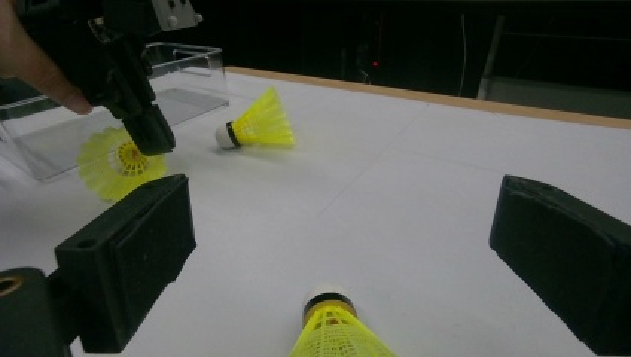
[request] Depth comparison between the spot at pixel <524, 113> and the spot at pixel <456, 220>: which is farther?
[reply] spot at pixel <524, 113>
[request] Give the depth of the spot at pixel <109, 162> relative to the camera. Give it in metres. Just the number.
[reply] 0.26
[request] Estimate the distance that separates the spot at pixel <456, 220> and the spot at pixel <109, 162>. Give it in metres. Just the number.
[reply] 0.28
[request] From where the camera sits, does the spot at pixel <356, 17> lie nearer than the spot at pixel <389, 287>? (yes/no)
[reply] No.
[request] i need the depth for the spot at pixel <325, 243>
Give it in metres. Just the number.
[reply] 0.22
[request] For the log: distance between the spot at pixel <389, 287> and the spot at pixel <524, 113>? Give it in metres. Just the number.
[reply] 0.36
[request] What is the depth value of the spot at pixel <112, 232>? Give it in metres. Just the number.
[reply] 0.06
